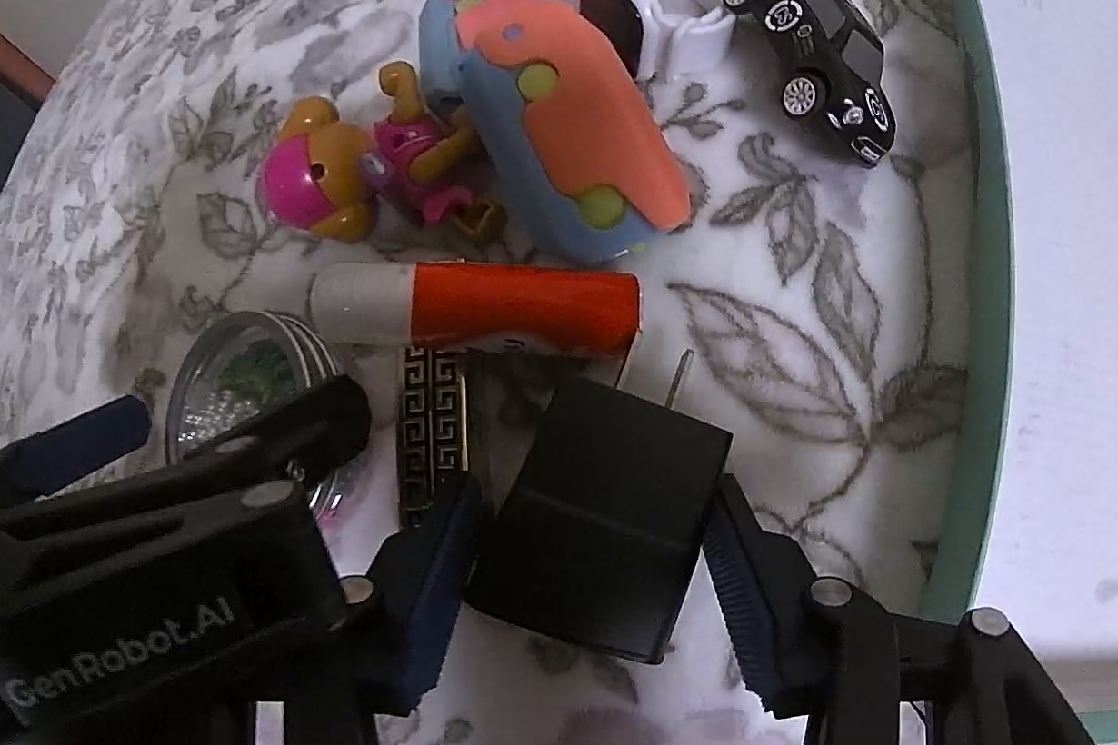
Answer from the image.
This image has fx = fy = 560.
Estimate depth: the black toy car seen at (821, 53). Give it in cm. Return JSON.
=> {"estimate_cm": 11.8}
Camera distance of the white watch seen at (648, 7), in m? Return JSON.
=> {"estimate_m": 0.136}
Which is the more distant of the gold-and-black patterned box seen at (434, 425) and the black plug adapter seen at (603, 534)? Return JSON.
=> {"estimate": "gold-and-black patterned box"}
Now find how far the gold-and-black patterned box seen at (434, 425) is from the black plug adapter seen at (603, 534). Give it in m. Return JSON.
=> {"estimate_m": 0.054}
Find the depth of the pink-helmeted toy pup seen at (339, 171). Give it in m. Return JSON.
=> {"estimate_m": 0.152}
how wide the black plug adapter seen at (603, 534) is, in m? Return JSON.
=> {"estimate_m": 0.040}
